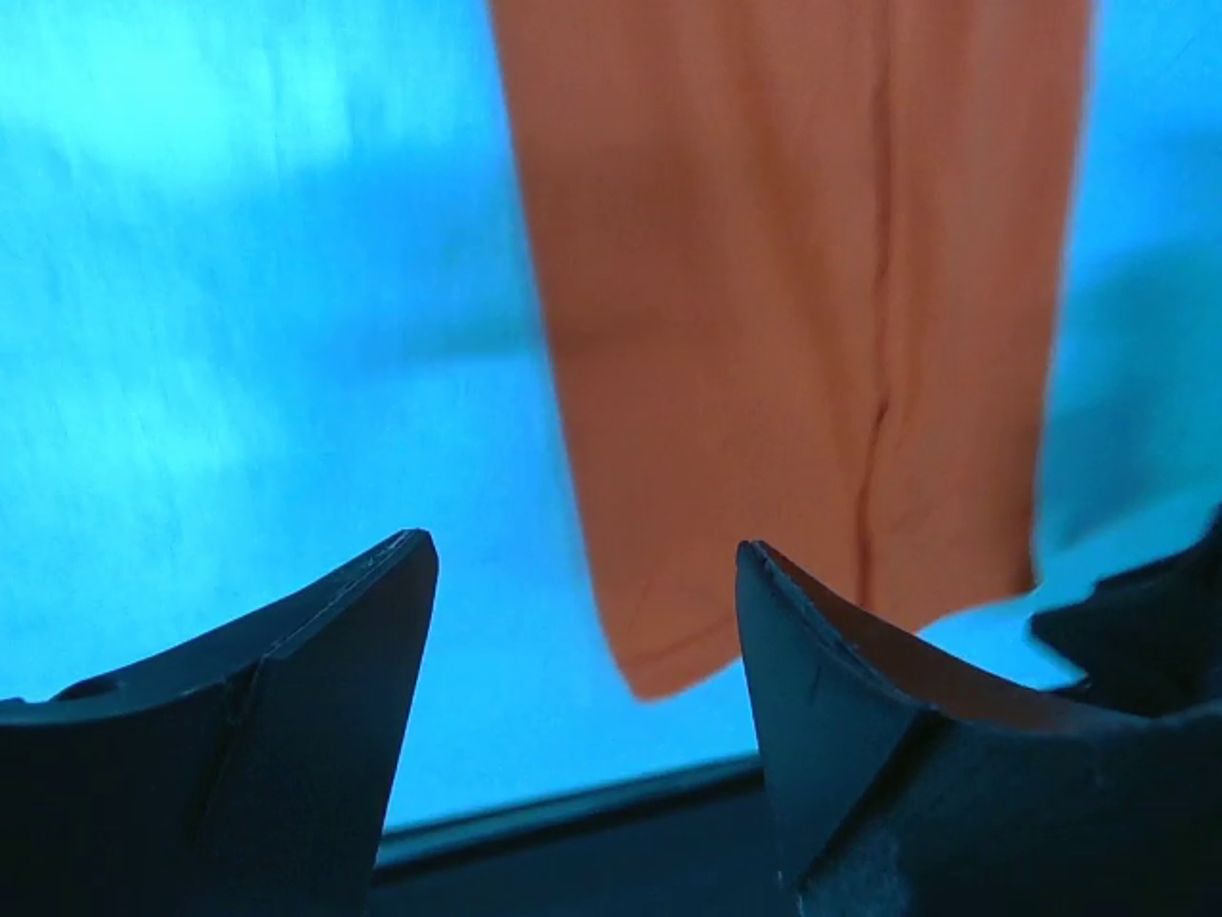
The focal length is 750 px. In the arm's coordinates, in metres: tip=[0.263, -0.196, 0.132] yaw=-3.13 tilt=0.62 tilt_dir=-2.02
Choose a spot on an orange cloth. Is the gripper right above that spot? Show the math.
Orange cloth: pixel (795, 201)
Spot straight below the gripper: (494, 412)
Offset right in the picture ≈ 0.102 m
Offset up in the picture ≈ 0.068 m
Picture right, in the arm's axes = (cos(yaw), sin(yaw)) = (cos(-3.13), sin(-3.13)) = (-1.000, -0.012)
Picture up, in the arm's axes = (-sin(yaw), cos(yaw)) = (0.012, -1.000)
Move = offset right * picture right + offset up * picture up = 0.102 * (-1.000, -0.012) + 0.068 * (0.012, -1.000) = (-0.101, -0.069) m
Target = tip + move = (0.263, -0.196) + (-0.101, -0.069) = (0.162, -0.265) m
Distance to move = sqrt((-0.101)^2 + (-0.069)^2) = 0.122 m
Lined up (within 0.02 m)? 0.122 >= 0.02, so no
